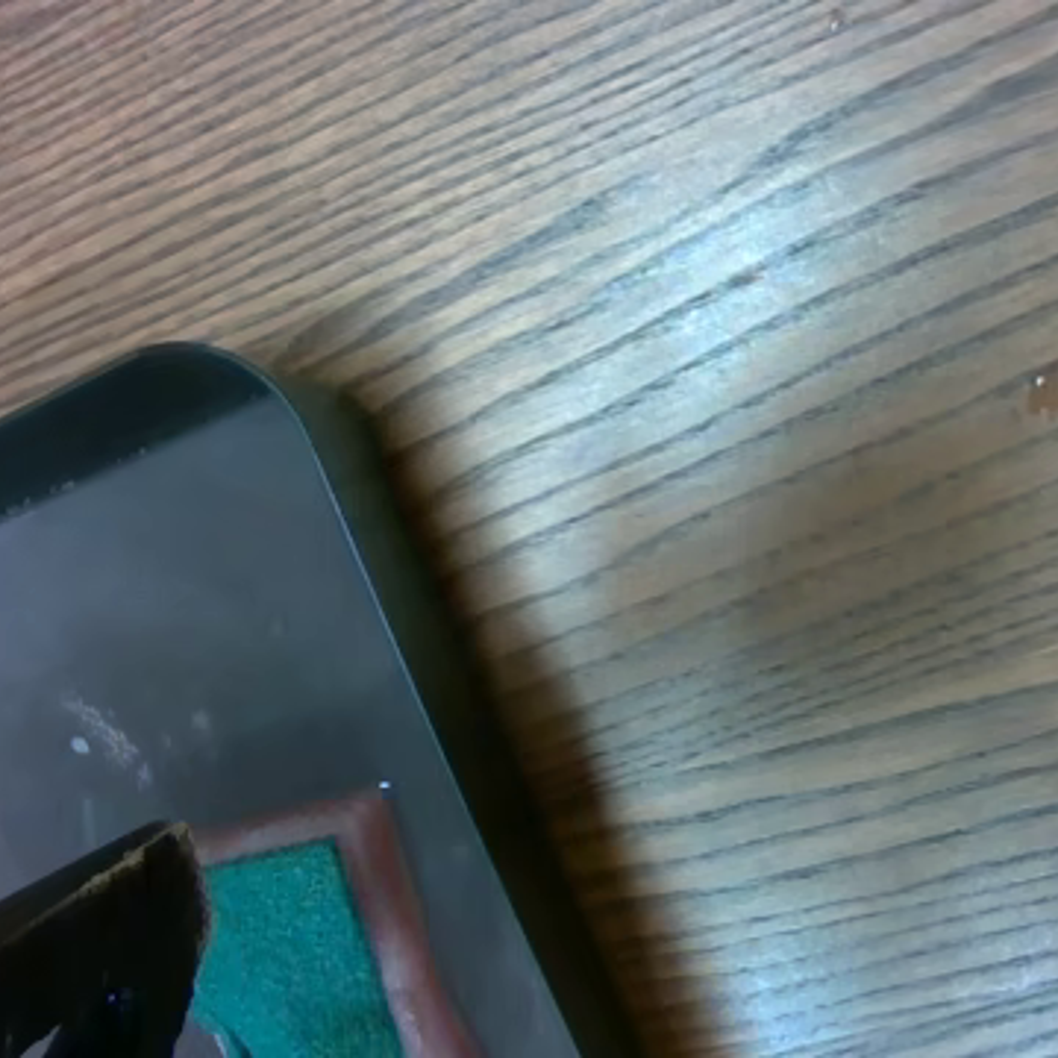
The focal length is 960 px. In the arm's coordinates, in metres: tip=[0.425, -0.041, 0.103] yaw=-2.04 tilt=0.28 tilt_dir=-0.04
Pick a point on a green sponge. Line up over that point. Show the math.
Green sponge: at (289, 985)
Where the gripper would land: (720, 603)
Gap right in the picture ≈ -0.093 m
Gap up in the picture ≈ -0.085 m
Picture right, in the arm's axes = (cos(yaw), sin(yaw)) = (cos(-2.04), sin(-2.04)) = (-0.452, -0.892)
Picture up, in the arm's axes = (-sin(yaw), cos(yaw)) = (0.892, -0.452)
Move = gap right × picture right + gap up × picture up = -0.093 × (-0.452, -0.892) + (-0.085) × (0.892, -0.452) = (-0.034, 0.121) m
Target = tip + move = (0.425, -0.041) + (-0.034, 0.121) = (0.391, 0.080) m
Distance to move = √((-0.034)² + 0.121²) = 0.126 m
Lined up before moving (within 0.02 m)? 0.126 ≥ 0.02, so no
